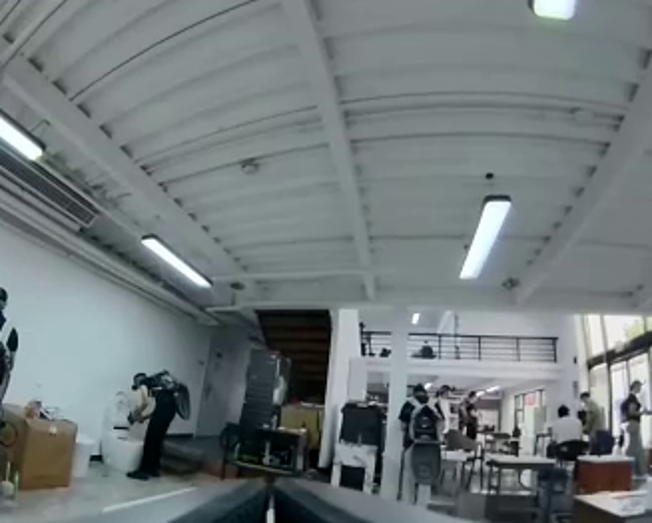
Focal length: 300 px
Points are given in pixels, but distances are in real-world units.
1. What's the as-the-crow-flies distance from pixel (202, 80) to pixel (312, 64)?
Close to 66.8 cm.
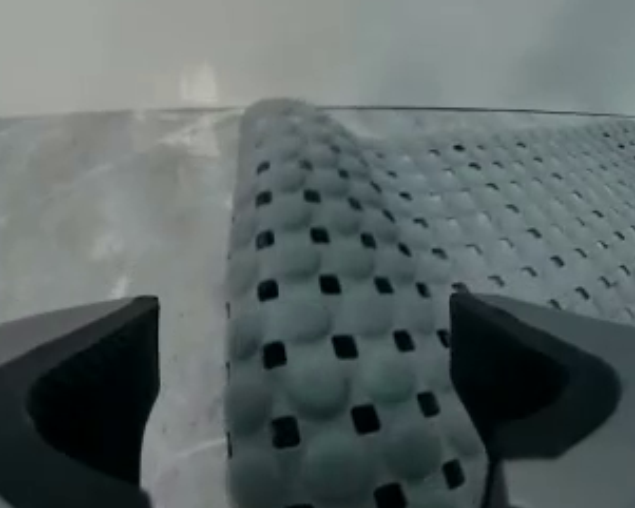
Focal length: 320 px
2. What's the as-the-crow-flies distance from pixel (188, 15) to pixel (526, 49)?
Close to 54.8 cm.
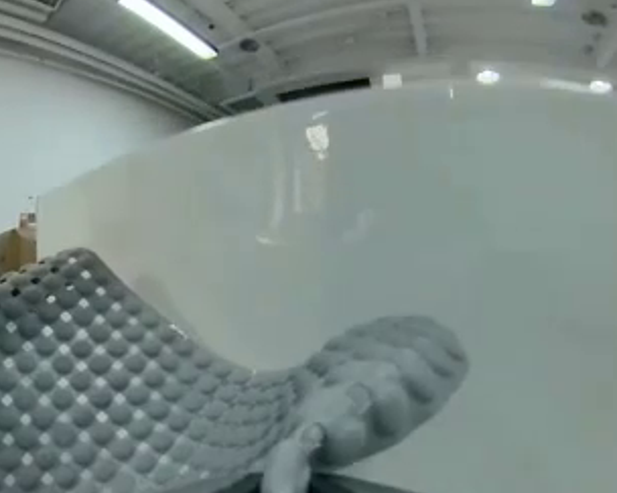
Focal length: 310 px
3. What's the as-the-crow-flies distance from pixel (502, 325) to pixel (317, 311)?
Close to 20.9 cm.
